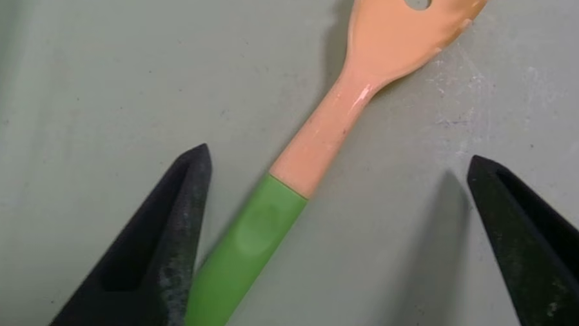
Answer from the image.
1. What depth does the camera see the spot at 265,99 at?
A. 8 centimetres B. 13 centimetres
B
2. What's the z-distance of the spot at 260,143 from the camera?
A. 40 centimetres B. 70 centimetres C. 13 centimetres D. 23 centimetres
C
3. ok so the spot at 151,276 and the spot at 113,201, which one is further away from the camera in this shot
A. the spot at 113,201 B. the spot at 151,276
A
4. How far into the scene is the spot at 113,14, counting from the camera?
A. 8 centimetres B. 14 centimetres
B
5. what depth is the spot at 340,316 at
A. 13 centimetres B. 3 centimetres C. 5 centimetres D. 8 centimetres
A
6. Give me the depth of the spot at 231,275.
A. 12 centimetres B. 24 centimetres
A
